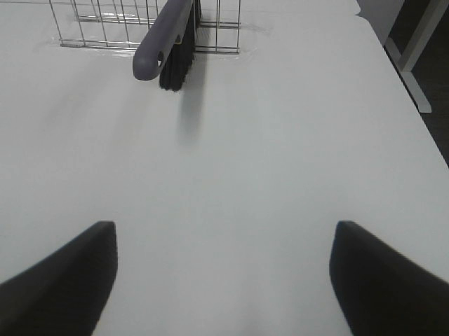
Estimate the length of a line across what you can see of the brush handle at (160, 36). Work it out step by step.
Actual span ≈ 2.9 cm
Edges: (149, 30), (172, 44)
Span in pixels = √((172 − 149)² + (44 − 30)²) = 27 px
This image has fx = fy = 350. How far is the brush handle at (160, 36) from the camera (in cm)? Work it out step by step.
Depth = focal length × actual span ÷ span in pixels = 350 × 2.9 ÷ 27 = 37.6 cm
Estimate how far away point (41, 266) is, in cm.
8.6
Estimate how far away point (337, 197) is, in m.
0.414
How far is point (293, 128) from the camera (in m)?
0.485
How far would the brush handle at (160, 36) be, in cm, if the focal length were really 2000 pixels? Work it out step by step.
Depth = focal length × actual span ÷ span in pixels = 2000 × 2.9 ÷ 27 = 214.8 cm
